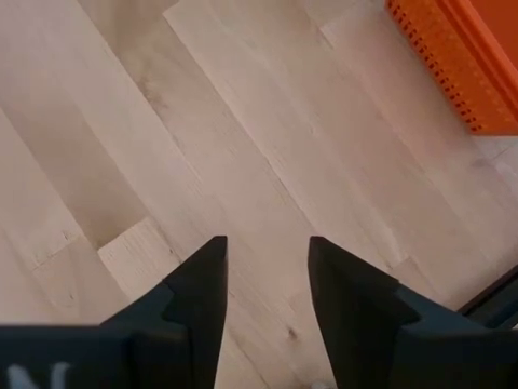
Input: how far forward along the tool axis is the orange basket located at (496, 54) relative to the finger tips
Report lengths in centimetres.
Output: 11.9
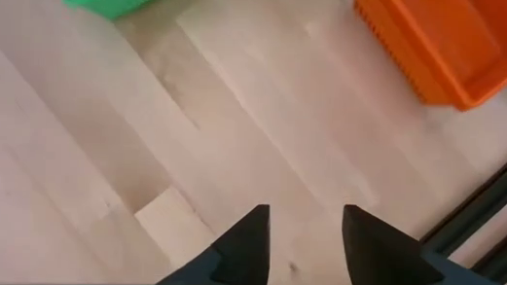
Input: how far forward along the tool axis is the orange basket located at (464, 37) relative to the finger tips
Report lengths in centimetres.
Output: 24.0
